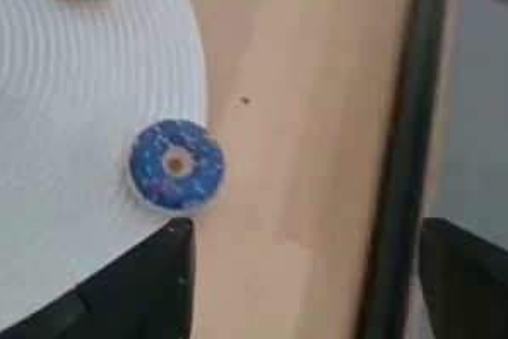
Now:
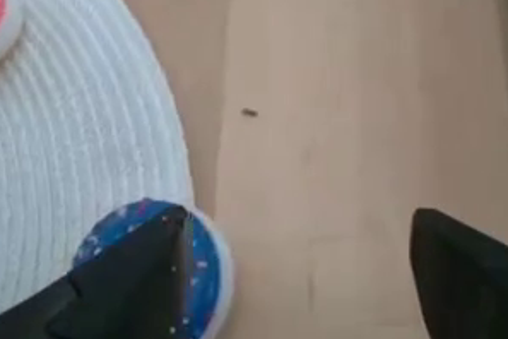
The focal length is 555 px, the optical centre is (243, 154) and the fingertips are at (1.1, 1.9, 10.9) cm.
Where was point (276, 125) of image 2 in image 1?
[257, 114]
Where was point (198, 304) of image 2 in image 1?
[206, 183]
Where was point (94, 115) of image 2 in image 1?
[154, 58]
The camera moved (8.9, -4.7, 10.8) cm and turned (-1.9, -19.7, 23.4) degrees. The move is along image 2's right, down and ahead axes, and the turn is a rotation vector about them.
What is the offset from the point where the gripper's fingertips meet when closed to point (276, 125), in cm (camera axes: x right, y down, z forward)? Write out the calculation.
In image 1: (257, 114)
Lens distortion: small
Without the rotation = (257, 114) rotated by (1.9, 19.7, -23.4) degrees = (429, 50)
Parallax in x = 429 - 276 = 153 px
Pixels from centre = 429 - 243 = 186 px
Depth = (focal length * move right - pixels from centre * move ahead) / parallax = (555 * 8.9 - 186 * 10.8) / 153 = (4939.5 - 2008.8) / 153 = 2930.7 / 153 = 19.2 cm
Right of the camera = (x - centre x) * depth / focal length = (276 - 243) * 19.2 / 555 = 1.1 cm
Down from the camera = (y - centre y) * depth / focal length = (125 - 154) * 19.2 / 555 = -1.0 cm
From the fingertips = (right, down, depth) - fingertips = (1.1, -1.0, 19.2) - (1.1, 1.9, 10.9) = (0.0, -2.9, 8.3) cm
Between the fingers? no
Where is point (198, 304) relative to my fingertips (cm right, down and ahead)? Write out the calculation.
In image 1: (206, 183)
Lens distortion: small
Without the rotation = (206, 183) rotated by (1.9, 19.7, -23.4) degrees = (407, 139)
Parallax in x = 407 - 198 = 209 px
Pixels from centre = 407 - 243 = 164 px
Depth = (focal length * move right - pixels from centre * move ahead) / parallax = (555 * 8.9 - 164 * 10.8) / 209 = (4939.5 - 1771.2) / 209 = 3168.3 / 209 = 15.2 cm
Right of the camera = (x - centre x) * depth / focal length = (198 - 243) * 15.2 / 555 = -1.2 cm
Down from the camera = (y - centre y) * depth / focal length = (304 - 154) * 15.2 / 555 = 4.1 cm
From the fingertips = (right, down, depth) - fingertips = (-1.2, 4.1, 15.2) - (1.1, 1.9, 10.9) = (-2.3, 2.2, 4.3) cm
Between the fingers? no
